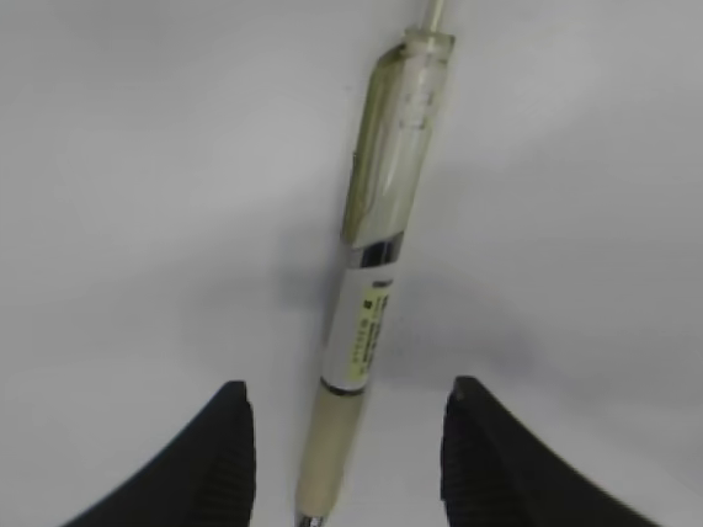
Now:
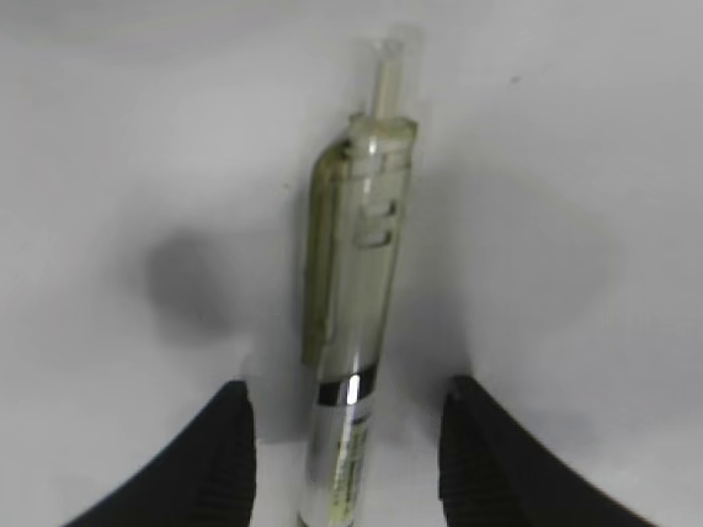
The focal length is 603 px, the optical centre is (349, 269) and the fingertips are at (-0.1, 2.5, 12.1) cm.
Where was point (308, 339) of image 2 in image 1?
[347, 220]
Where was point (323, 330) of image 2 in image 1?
[363, 203]
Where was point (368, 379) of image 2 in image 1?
[393, 249]
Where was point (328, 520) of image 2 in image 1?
[346, 375]
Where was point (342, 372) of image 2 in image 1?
[376, 236]
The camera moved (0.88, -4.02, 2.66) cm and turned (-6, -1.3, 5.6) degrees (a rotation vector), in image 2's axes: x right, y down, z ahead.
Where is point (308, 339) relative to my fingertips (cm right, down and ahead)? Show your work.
In image 1: (347, 220)
Lens distortion: small
Corrected for the turn = (347, 220) rotated by (6, 1.3, -5.6) degrees = (353, 156)
Shift in y = 156 − 339 = -183 px
Pixels from centre = 156 − 269 = -113 px
Depth = (focal length × move down − pixels from centre × move ahead) ÷ shift = (603 × (-4.02) − (-113) × 2.66) ÷ (-183) = (-2424.06 − (-300.58)) ÷ (-183) = -2123.48 ÷ (-183) = 11.6 cm
Right of the camera = (x − centre x) × depth ÷ focal length = (308 − 349) × 11.6 ÷ 603 = -0.8 cm
Down from the camera = (y − centre y) × depth ÷ focal length = (339 − 269) × 11.6 ÷ 603 = 1.3 cm
Offset = (right, down, depth) − fingertips = (-0.8, 1.3, 11.6) − (-0.1, 2.5, 12.1) = (-0.7, -1.2, -0.5) cm
Between the fingers? maybe
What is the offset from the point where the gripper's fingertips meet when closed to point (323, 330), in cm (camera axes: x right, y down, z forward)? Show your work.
In image 1: (363, 203)
Lens distortion: small
Corrected for the turn = (363, 203) rotated by (6, 1.3, -5.6) degrees = (367, 136)
Shift in y = 136 − 330 = -194 px
Pixels from centre = 136 − 269 = -133 px
Depth = (focal length × move down − pixels from centre × move ahead) ÷ shift = (603 × (-4.02) − (-133) × 2.66) ÷ (-194) = (-2424.06 − (-353.78)) ÷ (-194) = -2070.28 ÷ (-194) = 10.7 cm
Right of the camera = (x − centre x) × depth ÷ focal length = (323 − 349) × 10.7 ÷ 603 = -0.5 cm
Down from the camera = (y − centre y) × depth ÷ focal length = (330 − 269) × 10.7 ÷ 603 = 1.1 cm
Offset = (right, down, depth) − fingertips = (-0.5, 1.1, 10.7) − (-0.1, 2.5, 12.1) = (-0.4, -1.4, -1.4) cm
Between the fingers? no
